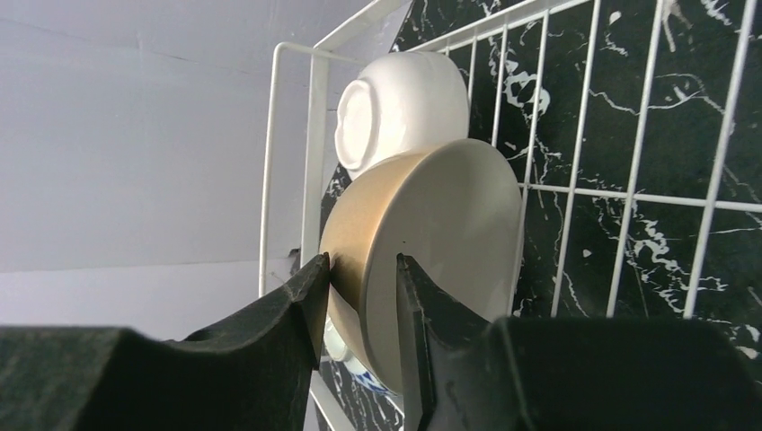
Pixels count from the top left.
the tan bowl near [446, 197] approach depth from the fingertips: 4 cm
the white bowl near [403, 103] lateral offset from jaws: right 2 cm
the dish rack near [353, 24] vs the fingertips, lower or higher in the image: higher
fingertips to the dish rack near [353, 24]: 17 cm
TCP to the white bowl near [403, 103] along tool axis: 11 cm
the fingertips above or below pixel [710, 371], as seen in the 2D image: above
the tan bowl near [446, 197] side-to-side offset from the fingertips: right 4 cm
